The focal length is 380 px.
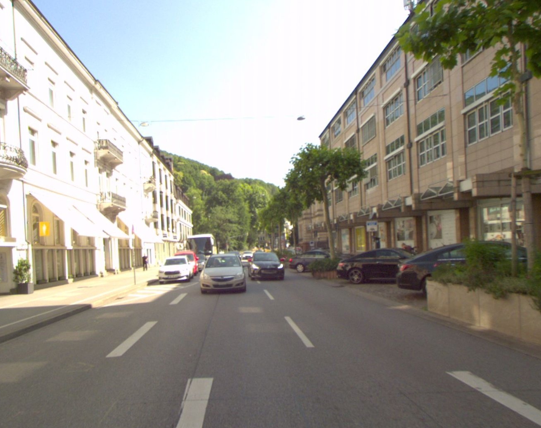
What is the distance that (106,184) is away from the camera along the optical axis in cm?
2928

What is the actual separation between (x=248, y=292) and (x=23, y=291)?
33.9 ft

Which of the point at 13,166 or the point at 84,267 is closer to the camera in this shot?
the point at 13,166

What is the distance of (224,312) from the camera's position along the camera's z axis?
32.1 feet

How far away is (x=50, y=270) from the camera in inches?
785

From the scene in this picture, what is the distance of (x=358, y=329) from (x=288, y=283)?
1141 cm

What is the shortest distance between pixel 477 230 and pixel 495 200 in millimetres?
4502

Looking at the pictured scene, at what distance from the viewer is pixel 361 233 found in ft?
137

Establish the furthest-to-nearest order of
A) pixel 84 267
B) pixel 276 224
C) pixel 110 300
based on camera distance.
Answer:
pixel 276 224 → pixel 84 267 → pixel 110 300

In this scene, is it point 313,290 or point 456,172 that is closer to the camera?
point 313,290

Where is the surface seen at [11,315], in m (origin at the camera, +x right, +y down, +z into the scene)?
(-8.03, 3.10, 10.60)

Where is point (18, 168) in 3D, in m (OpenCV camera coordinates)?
(-12.01, -2.14, 17.02)

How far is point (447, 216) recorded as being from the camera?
25143 millimetres

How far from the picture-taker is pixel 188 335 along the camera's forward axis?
23.8 feet

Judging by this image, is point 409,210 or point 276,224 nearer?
point 409,210

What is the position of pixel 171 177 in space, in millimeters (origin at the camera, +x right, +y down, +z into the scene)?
(-16773, -5831, 62147)

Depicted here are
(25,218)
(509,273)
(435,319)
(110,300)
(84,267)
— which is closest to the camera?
(509,273)

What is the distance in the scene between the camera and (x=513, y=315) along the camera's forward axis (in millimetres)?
6278

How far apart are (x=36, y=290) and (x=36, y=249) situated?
6.77ft

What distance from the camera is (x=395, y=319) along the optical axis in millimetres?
8998

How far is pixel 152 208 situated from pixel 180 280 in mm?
28715

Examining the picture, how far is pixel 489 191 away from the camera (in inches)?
651

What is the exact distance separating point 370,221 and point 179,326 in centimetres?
2644
